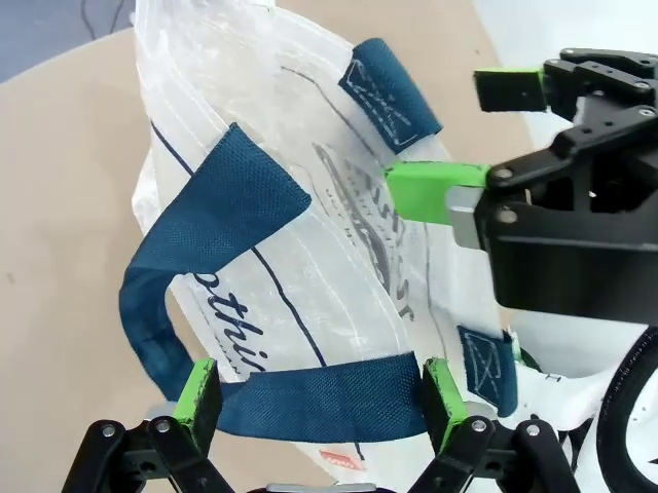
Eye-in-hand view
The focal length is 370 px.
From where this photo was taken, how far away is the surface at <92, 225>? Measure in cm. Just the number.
30.2
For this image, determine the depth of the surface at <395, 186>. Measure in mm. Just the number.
115
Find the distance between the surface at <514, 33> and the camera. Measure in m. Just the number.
0.599
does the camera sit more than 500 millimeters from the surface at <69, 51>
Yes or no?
no
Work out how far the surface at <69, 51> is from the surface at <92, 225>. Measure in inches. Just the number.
7.5
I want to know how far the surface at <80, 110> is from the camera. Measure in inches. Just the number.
11.4
